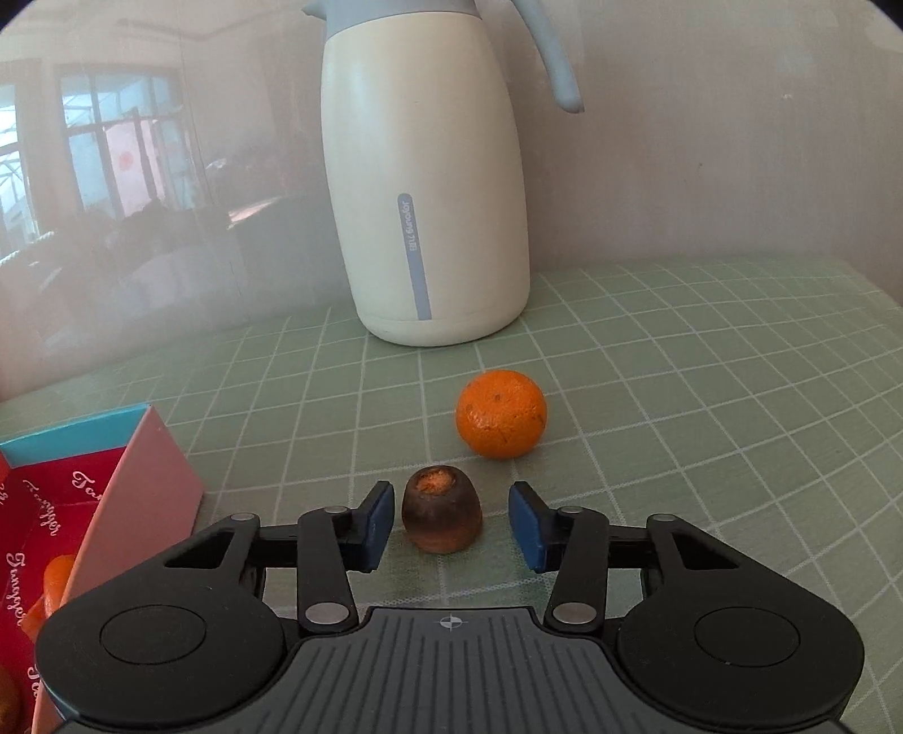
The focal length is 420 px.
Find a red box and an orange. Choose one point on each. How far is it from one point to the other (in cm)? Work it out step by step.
Red box: at (130, 506), depth ≈ 12.8 cm
Orange: at (500, 416), depth ≈ 17.1 cm
Difference across the image ≈ 15.2 cm
Depth difference = 17.1 - 12.8 = 4.3 cm
Straight-line distance = √(difference across the image² + depth difference²) = √(15.2² + 4.3²) = 15.8 cm
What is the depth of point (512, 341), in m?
0.270
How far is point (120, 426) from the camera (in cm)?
16.1
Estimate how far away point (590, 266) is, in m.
0.357
